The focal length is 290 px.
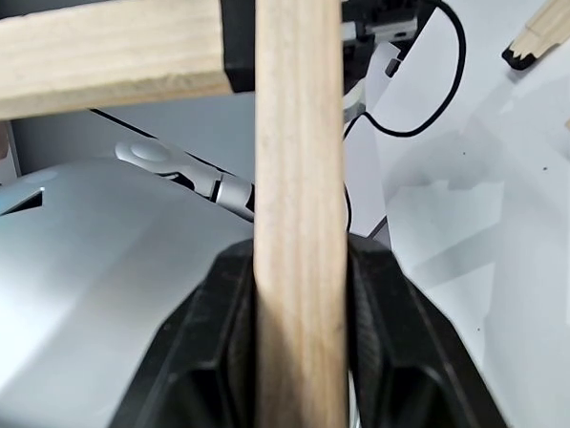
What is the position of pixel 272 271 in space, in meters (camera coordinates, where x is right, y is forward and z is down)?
(-0.003, 0.069, 0.014)

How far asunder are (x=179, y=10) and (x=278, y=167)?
0.07m

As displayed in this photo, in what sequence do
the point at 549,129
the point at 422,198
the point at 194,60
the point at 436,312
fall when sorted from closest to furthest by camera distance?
the point at 436,312
the point at 194,60
the point at 549,129
the point at 422,198

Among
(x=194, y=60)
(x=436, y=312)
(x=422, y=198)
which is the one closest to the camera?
(x=436, y=312)

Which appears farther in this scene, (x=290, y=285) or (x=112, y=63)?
(x=112, y=63)

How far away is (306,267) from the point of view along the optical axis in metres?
0.07

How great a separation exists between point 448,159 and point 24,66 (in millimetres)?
330

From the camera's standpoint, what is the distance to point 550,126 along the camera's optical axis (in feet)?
0.67

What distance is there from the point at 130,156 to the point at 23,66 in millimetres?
233

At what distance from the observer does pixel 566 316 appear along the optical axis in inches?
5.35

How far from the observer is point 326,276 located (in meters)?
0.07

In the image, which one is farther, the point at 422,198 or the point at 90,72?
the point at 422,198

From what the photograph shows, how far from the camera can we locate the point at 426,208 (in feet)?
0.99

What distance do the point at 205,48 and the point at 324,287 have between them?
8.3 centimetres

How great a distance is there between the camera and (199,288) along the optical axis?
0.205ft

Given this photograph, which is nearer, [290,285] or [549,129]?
[290,285]

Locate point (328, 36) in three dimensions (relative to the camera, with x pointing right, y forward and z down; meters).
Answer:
(0.012, 0.083, -0.048)

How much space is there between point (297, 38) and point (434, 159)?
11.61 inches

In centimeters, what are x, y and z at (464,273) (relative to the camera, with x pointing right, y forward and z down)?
(13.6, 21.4, 4.5)

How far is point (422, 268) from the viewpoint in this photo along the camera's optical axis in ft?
0.87

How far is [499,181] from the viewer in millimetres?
225

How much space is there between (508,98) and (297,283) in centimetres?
29.7

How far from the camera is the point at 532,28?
0.759ft
